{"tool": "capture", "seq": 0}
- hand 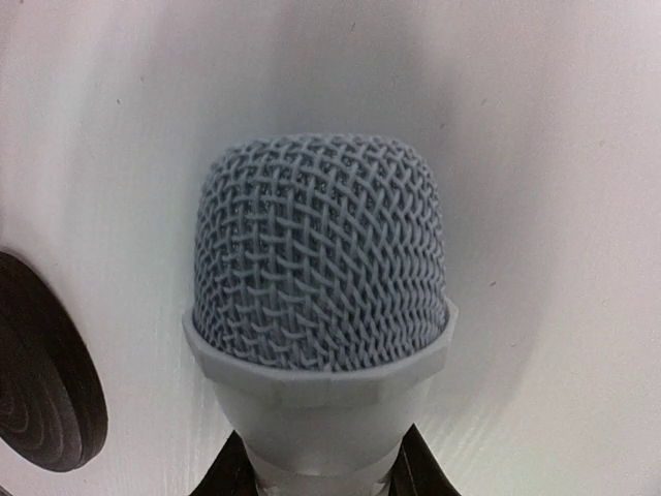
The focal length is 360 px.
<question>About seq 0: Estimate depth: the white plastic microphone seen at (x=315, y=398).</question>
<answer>5.0 cm.</answer>
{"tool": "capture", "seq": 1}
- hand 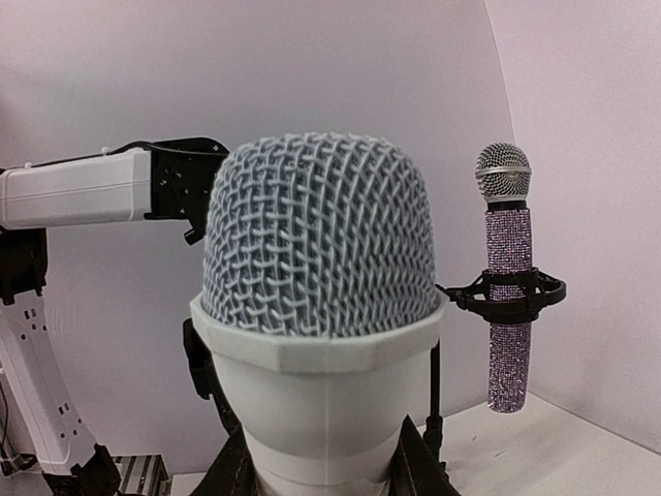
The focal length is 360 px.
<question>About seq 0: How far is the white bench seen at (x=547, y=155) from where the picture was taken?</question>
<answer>8.6 cm.</answer>
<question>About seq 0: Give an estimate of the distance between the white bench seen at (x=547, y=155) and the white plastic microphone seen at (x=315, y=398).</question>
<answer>9.0 cm.</answer>
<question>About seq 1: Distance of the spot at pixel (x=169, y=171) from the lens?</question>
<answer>23.2 cm.</answer>
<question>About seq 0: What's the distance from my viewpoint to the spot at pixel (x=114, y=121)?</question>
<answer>9.6 cm.</answer>
